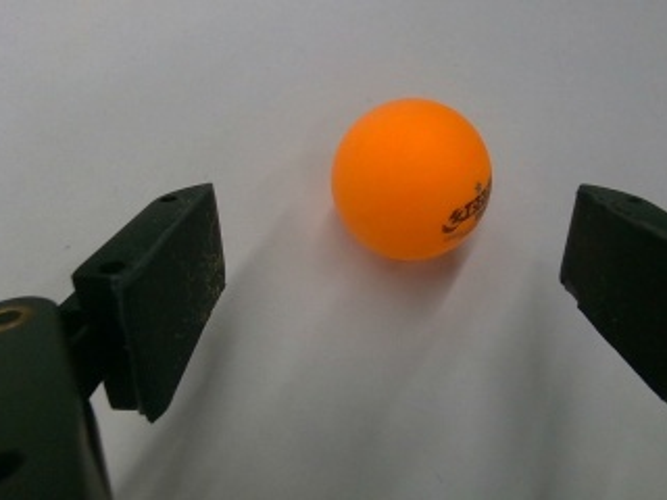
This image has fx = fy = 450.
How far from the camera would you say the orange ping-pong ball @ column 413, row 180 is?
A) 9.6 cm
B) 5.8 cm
A
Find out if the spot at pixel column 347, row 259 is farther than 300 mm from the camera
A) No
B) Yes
A
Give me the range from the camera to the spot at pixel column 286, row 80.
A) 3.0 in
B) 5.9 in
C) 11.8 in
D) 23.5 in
B
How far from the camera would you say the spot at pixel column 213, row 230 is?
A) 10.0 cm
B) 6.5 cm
A
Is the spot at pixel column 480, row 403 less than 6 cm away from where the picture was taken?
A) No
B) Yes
A
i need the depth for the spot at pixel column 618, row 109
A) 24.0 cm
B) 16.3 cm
B
